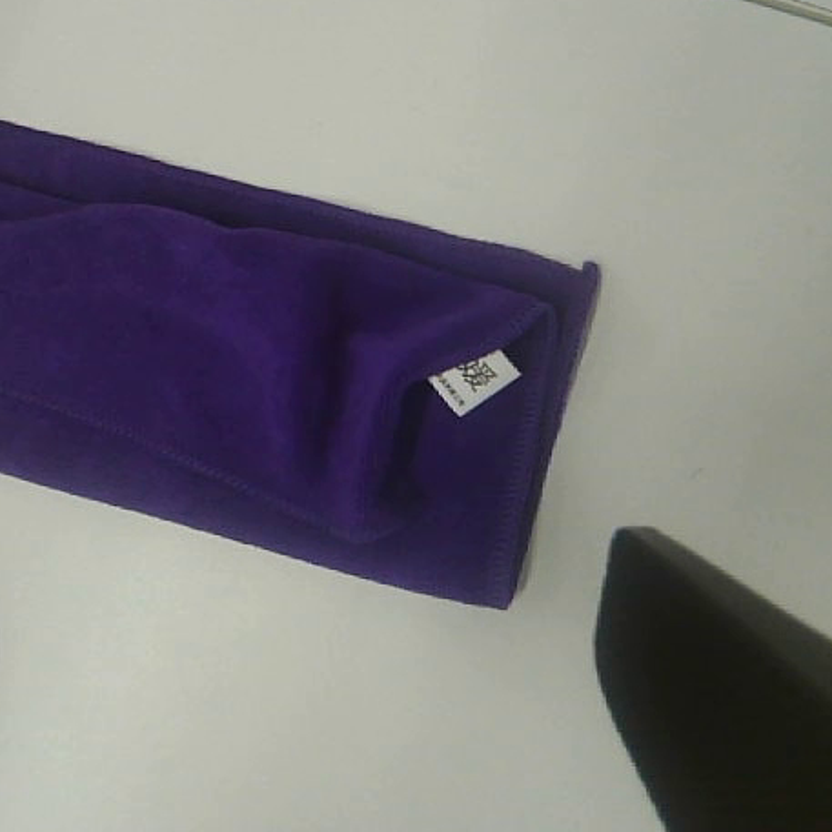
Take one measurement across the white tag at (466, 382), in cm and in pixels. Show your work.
Real span ~ 2.4 cm
Opposite edges: (443, 399), (504, 356)
Apparent span = sqrt((504 - 443)**2 + (399 - 356)**2) = 75 px
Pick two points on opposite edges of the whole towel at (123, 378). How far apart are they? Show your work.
Real span ~ 12.2 cm
Opposite edges: (94, 500), (174, 167)
Apparent span = sqrt((174 - 94)**2 + (500 - 167)**2) = 342 px
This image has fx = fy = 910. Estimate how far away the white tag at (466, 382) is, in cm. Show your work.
Distance from the camera = focal length * real span / apparent span = 910 * 2.4 / 75 = 29.1 cm
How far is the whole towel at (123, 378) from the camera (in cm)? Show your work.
Distance from the camera = focal length * real span / apparent span = 910 * 12.2 / 342 = 32.5 cm
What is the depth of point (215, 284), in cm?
30.8
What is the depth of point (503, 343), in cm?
28.7
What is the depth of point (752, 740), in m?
0.087
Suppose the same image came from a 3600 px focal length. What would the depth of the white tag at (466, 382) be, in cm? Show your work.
Distance from the camera = focal length * real span / apparent span = 3600 * 2.4 / 75 = 115.2 cm
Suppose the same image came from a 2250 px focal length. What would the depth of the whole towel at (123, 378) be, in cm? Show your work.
Distance from the camera = focal length * real span / apparent span = 2250 * 12.2 / 342 = 80.3 cm
